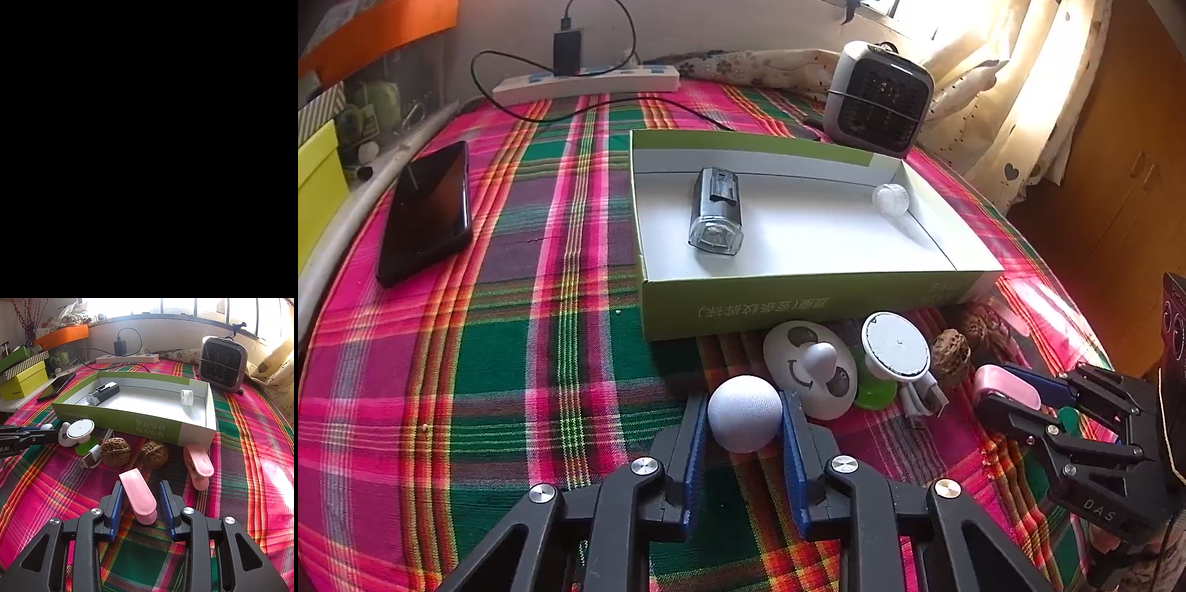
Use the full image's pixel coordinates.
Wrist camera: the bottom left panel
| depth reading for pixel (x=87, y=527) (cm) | 6.0 |
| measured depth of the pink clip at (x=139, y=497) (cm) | 9.9 |
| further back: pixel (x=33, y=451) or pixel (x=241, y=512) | pixel (x=33, y=451) |
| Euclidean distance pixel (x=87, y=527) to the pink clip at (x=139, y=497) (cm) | 4.7 |
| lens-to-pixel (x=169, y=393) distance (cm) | 25.8 |
